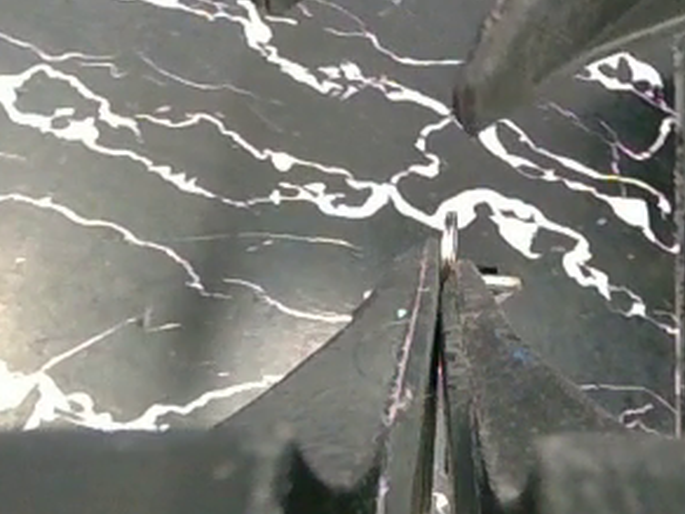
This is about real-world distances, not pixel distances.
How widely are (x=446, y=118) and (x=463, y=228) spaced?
49mm

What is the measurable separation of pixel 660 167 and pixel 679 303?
6.6 cm

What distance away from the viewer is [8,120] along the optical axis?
30.7 centimetres

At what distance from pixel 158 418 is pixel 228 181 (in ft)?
0.278

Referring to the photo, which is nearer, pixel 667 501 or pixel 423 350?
pixel 667 501

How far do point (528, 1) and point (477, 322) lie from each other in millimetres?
53

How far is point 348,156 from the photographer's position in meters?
0.347

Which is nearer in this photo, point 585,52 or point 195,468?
point 195,468

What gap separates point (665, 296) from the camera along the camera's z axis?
375mm

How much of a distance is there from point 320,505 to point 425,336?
0.224 feet

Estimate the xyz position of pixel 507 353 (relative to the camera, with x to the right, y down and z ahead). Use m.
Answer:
(0.018, 0.010, 0.101)

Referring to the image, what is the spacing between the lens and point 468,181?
0.362 meters

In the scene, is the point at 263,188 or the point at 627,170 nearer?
the point at 263,188

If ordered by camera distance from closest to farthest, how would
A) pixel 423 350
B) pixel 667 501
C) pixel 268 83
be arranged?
pixel 667 501 → pixel 423 350 → pixel 268 83

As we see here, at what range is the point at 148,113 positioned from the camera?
325 millimetres

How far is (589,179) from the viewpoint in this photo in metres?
0.386

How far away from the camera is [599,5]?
0.484 ft

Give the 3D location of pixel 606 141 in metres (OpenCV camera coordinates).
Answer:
(0.118, -0.051, 0.398)

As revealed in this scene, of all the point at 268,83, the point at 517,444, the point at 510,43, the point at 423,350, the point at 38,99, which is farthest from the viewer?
the point at 268,83

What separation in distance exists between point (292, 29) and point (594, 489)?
344 millimetres

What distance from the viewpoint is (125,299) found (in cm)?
29.8

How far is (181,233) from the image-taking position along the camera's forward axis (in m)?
0.313

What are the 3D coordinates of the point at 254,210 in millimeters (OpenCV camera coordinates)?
(-30, -17, 325)
